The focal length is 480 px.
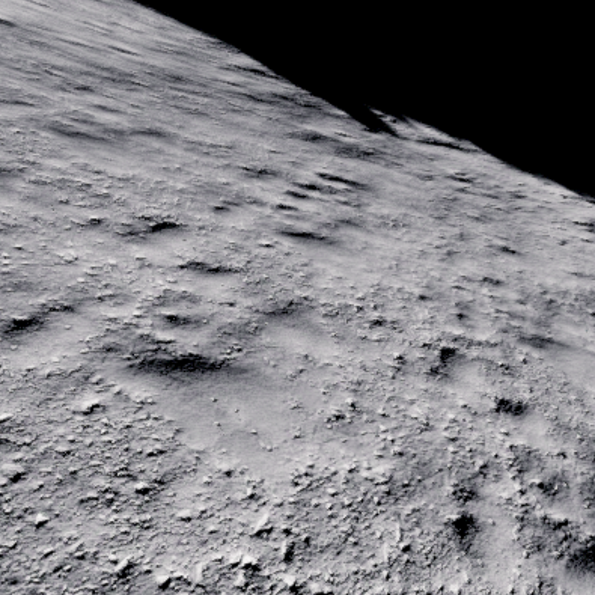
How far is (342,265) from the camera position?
7601mm

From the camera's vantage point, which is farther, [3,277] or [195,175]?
[195,175]

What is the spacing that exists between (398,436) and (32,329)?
3.46m

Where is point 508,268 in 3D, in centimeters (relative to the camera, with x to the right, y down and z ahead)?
(446, -55, 1030)

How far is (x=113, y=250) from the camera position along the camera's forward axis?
18.8 ft

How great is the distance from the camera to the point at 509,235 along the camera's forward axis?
483 inches

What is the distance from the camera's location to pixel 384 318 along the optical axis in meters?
6.57

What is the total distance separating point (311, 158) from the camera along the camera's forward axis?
12160mm

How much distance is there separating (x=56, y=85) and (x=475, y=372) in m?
9.68

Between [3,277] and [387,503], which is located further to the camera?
[3,277]

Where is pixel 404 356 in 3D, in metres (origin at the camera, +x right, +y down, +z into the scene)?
(1.33, 0.75, 5.89)

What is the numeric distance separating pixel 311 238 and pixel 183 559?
5.93m

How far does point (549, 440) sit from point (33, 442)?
5214 mm

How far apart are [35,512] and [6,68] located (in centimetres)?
1006

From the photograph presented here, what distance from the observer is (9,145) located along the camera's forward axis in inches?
285

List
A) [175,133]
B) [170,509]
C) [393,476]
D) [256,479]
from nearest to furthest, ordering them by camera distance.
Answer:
[170,509] < [256,479] < [393,476] < [175,133]

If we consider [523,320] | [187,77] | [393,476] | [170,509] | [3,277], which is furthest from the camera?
[187,77]

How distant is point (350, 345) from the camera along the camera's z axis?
18.6 feet

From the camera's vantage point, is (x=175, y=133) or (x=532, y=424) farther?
(x=175, y=133)

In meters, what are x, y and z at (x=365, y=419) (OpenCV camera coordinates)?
(0.67, 1.21, 4.60)

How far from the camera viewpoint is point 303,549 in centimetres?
316

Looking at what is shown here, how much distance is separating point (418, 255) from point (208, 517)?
705 centimetres

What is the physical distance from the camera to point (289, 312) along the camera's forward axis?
19.3 feet
